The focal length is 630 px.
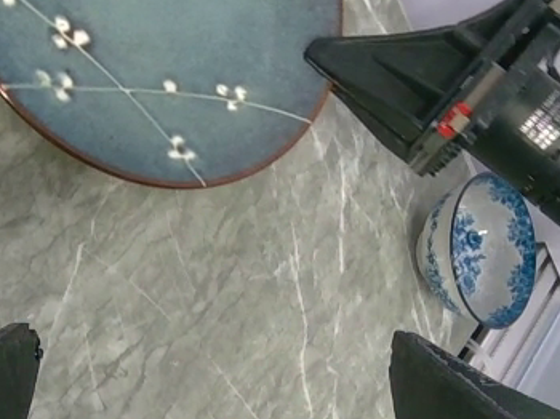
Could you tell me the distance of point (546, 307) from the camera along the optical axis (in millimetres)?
637

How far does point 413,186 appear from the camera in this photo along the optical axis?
51.8 centimetres

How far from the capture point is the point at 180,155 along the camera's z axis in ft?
1.082

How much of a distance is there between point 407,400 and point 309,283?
0.299 metres

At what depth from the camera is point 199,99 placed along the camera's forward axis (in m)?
0.345

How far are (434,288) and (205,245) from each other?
0.631 ft

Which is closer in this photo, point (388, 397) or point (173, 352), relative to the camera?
point (173, 352)

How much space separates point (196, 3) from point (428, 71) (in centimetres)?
13.3

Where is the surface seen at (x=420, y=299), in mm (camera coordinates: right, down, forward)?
(112, 74, 509)

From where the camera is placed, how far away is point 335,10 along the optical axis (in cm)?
37.5

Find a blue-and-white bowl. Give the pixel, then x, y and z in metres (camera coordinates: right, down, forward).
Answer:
[480,240], at (0.167, 0.027, 0.535)

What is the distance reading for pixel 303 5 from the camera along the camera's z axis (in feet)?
1.222

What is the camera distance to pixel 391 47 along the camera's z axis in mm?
361

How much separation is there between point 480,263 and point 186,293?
278 millimetres

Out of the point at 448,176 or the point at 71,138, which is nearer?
the point at 71,138

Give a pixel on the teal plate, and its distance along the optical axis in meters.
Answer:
(136, 8), 0.336 meters

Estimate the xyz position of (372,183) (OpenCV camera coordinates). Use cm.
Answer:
(6.9, -1.9, 48.5)

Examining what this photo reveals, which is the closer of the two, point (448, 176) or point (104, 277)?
point (104, 277)

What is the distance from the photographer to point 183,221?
1.210ft
